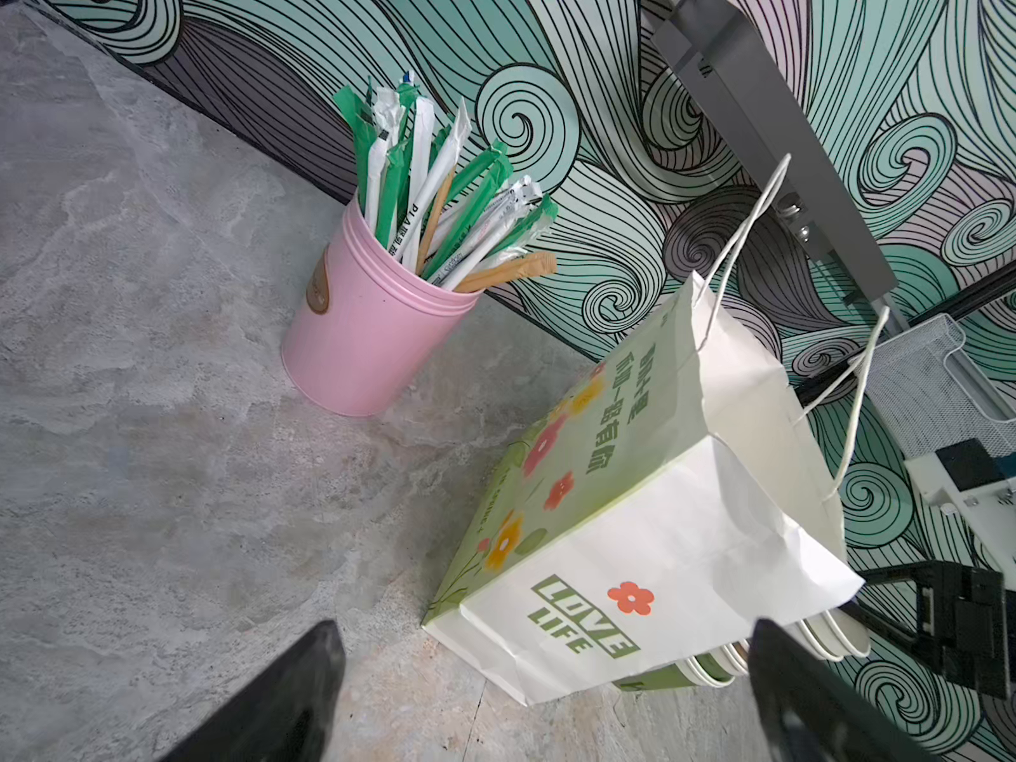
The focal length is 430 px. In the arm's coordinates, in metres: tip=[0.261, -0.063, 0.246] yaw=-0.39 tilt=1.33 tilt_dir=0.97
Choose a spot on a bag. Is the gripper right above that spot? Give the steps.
Bag: pixel (657, 548)
Where the gripper would land: (253, 758)
Error right in the picture ≈ 0.110 m
Error up in the picture ≈ 0.069 m
Picture right, in the arm's axes = (cos(yaw), sin(yaw)) = (cos(-0.39), sin(-0.39)) = (0.925, -0.380)
Picture up, in the arm's axes = (-sin(yaw), cos(yaw)) = (0.380, 0.925)
Move = error right · picture right + error up · picture up = 0.110 · (0.925, -0.380) + 0.069 · (0.380, 0.925) = (0.128, 0.022) m
New position = tip + move = (0.261, -0.063) + (0.128, 0.022) = (0.389, -0.041) m
Length of the move = √(0.128² + 0.022²) = 0.130 m
Lined up (within 0.02 m)? 0.130 ≥ 0.02, so no
